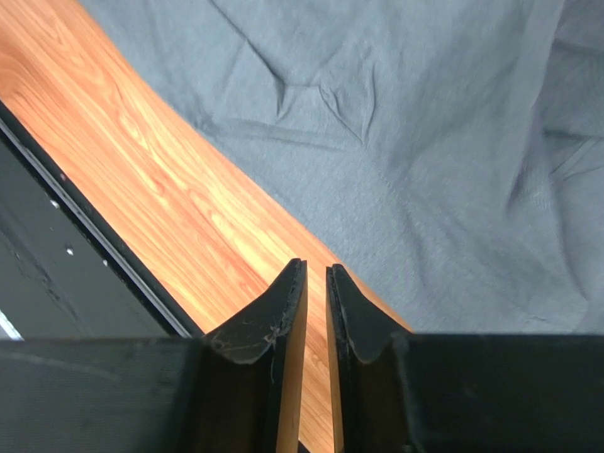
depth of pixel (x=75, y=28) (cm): 35
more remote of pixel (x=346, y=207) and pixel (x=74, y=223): pixel (x=74, y=223)
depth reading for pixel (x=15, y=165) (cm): 37
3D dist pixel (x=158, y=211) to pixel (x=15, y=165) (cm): 15
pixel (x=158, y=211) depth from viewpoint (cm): 33
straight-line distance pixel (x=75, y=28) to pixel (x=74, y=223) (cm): 17
